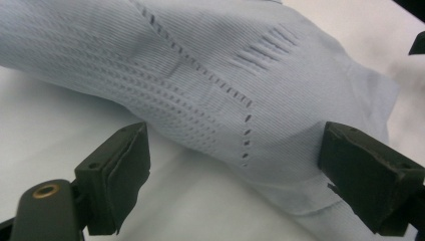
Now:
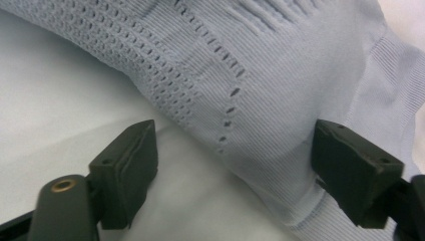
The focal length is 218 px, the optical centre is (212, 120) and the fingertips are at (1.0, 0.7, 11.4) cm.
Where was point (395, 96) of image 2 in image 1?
[371, 110]
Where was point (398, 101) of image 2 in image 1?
[374, 114]
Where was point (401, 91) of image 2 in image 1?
[374, 106]
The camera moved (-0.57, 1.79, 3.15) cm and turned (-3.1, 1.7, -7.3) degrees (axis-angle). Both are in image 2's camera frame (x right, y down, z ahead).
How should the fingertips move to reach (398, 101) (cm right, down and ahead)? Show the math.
Match in image 1: (374, 114)
Lens distortion: small
Without the rotation = (374, 114) rotated by (3.1, -1.7, 7.3) degrees = (364, 122)
Shift in x = 364 - 398 = -34 px
Pixels from centre = 364 - 212 = 152 px
Depth = (focal length · move right - pixels from centre · move ahead) / shift = (218 · (-0.57) - 152 · 3.15) / (-34) = (-124.26 - 478.8) / (-34) = -603.06 / (-34) = 17.7 cm
Right of the camera = (x - centre x) · depth / focal length = (398 - 212) · 17.7 / 218 = 15.1 cm
Down from the camera = (y - centre y) · depth / focal length = (101 - 120) · 17.7 / 218 = -1.5 cm
From the fingertips = (right, down, depth) - fingertips = (15.1, -1.5, 17.7) - (1.0, 0.7, 11.4) = (14.1, -2.2, 6.3) cm
Between the fingers? no
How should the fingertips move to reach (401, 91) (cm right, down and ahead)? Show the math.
Match in image 1: (374, 106)
Lens distortion: small
Without the rotation = (374, 106) rotated by (3.1, -1.7, 7.3) degrees = (366, 115)
Shift in x = 366 - 401 = -35 px
Pixels from centre = 366 - 212 = 154 px
Depth = (focal length · move right - pixels from centre · move ahead) / shift = (218 · (-0.57) - 154 · 3.15) / (-35) = (-124.26 - 485.1) / (-35) = -609.36 / (-35) = 17.4 cm
Right of the camera = (x - centre x) · depth / focal length = (401 - 212) · 17.4 / 218 = 15.1 cm
Down from the camera = (y - centre y) · depth / focal length = (91 - 120) · 17.4 / 218 = -2.3 cm
From the fingertips = (right, down, depth) - fingertips = (15.1, -2.3, 17.4) - (1.0, 0.7, 11.4) = (14.1, -3.0, 6.0) cm
Between the fingers? no
